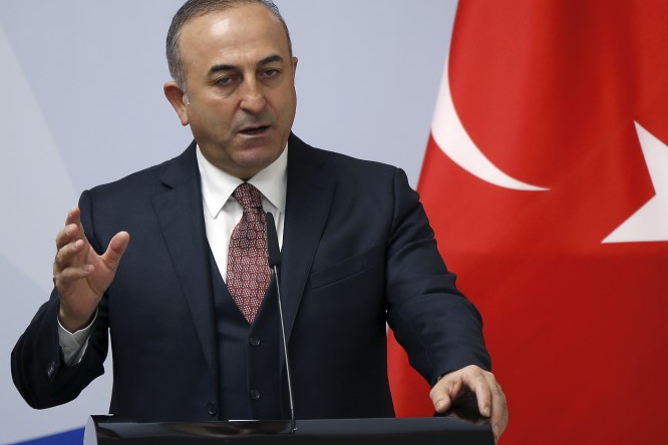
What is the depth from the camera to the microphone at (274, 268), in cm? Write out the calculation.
Edges: (270, 212), (290, 429)
Physical size parallel to the image plane ≈ 25.7 cm
Size in pixels = √((290 − 270)² + (429 − 212)²) = 218 px
Focal length ≈ 4650 px
Distance from the camera = focal length × physical size / size in pixels = 4650 × 25.7 / 218 = 548.2 cm
